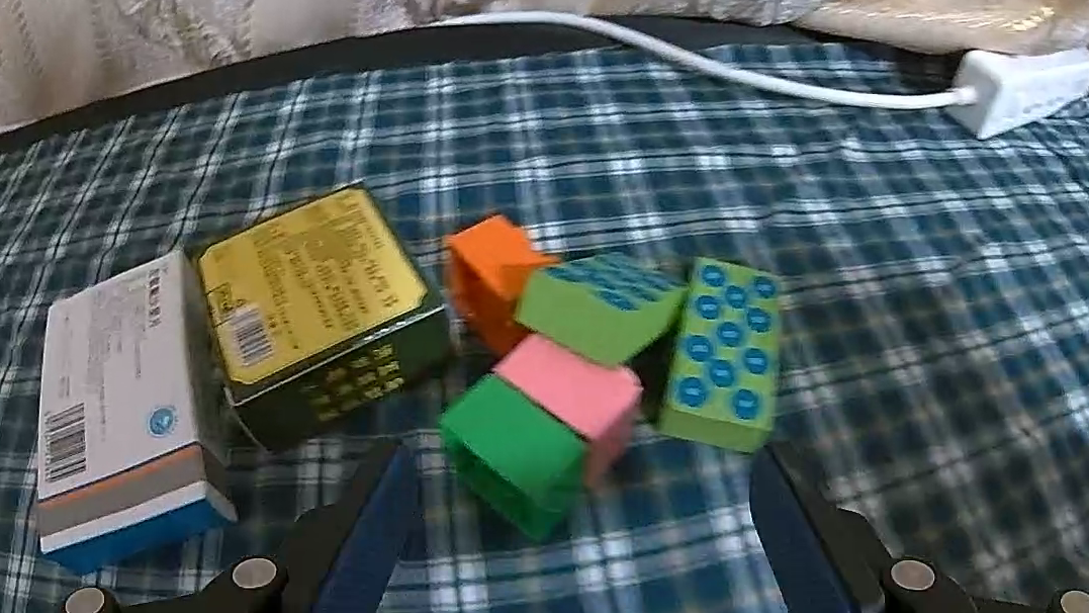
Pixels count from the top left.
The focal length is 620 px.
Not the pixel distance, the real one: how far is the orange block at (495, 259) from the green block at (726, 359)?
=> 7.3 cm.
Quick check: width of the green block at (726, 359)?
=> 3.1 cm.
How far away from the viewer does the orange block at (495, 259) sit?
=> 17.9 cm.
Find which of the pink block at (597, 401) and the green block at (726, 359) lies farther from the camera.
=> The green block.
